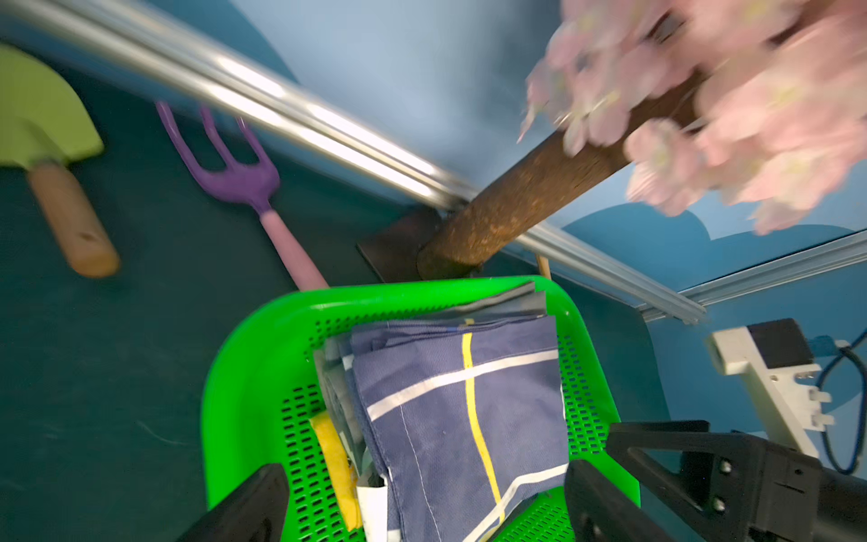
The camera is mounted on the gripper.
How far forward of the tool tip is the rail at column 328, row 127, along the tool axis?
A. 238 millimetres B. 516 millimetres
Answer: A. 238 millimetres
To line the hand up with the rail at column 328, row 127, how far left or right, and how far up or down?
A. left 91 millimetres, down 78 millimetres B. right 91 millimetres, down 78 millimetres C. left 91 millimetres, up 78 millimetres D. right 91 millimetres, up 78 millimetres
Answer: C. left 91 millimetres, up 78 millimetres
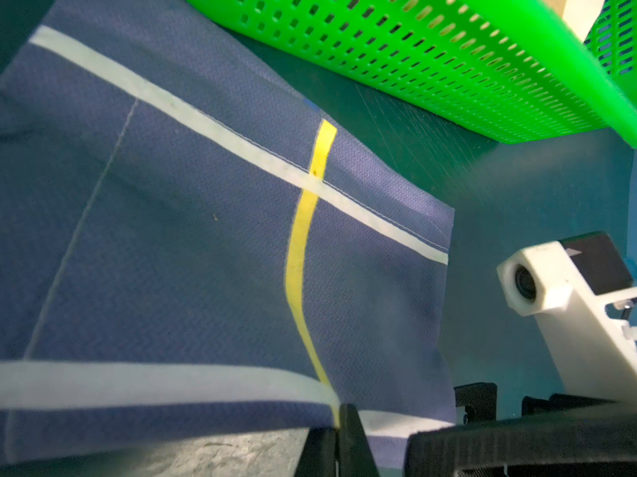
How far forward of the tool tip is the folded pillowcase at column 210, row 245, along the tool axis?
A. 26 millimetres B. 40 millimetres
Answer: B. 40 millimetres
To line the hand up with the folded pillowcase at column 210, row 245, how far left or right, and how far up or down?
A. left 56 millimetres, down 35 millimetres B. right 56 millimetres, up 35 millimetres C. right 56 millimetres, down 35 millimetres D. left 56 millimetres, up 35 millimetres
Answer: D. left 56 millimetres, up 35 millimetres
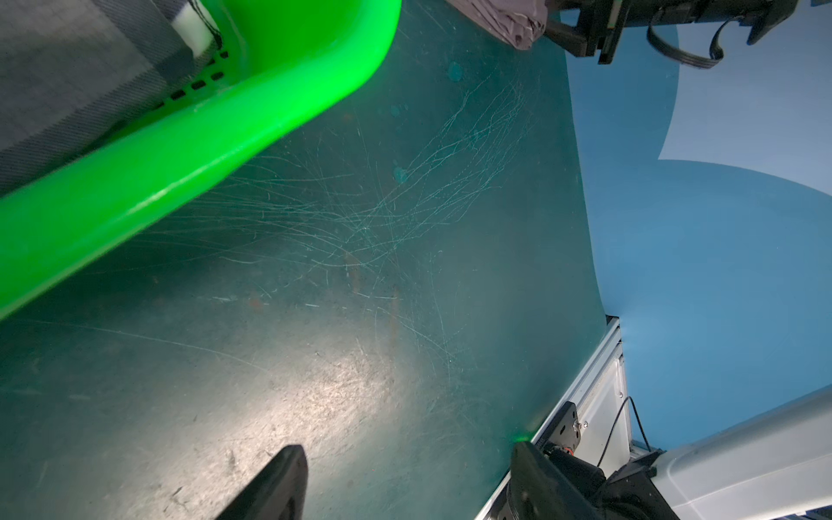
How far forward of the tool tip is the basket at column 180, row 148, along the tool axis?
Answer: 22 millimetres
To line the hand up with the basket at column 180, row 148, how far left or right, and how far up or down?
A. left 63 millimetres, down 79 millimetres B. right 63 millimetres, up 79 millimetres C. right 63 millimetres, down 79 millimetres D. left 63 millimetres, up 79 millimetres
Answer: D. left 63 millimetres, up 79 millimetres
